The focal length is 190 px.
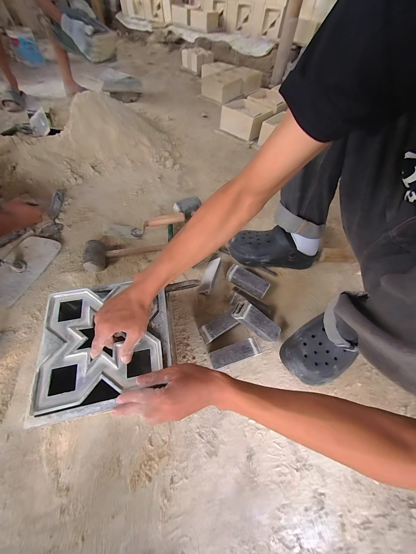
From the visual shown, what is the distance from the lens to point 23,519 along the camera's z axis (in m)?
0.33

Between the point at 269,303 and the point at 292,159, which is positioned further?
the point at 269,303

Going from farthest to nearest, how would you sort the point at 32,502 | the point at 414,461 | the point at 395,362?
the point at 32,502, the point at 414,461, the point at 395,362

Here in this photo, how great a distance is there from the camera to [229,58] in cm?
180.6

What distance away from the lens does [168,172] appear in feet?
2.91

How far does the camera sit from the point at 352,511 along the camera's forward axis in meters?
0.34

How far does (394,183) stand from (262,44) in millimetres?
2480

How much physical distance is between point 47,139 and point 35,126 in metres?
0.20

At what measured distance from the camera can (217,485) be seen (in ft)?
1.15

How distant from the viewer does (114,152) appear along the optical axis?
0.86 metres

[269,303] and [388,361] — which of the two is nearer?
[388,361]

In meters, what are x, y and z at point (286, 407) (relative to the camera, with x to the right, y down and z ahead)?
(0.107, 0.177, 0.261)

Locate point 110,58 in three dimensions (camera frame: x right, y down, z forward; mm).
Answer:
(-552, -1235, 1085)

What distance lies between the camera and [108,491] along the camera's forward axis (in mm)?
347

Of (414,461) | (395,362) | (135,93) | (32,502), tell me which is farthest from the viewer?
(135,93)

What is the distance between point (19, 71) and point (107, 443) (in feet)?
7.27

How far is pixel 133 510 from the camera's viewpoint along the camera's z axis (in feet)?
1.10

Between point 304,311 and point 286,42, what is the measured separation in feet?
6.97

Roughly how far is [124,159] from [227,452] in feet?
3.62

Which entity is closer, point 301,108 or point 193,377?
point 301,108

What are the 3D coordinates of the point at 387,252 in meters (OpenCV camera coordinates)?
(0.317, -0.043, 0.339)

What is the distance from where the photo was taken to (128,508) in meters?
0.34

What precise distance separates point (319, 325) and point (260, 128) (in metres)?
1.05
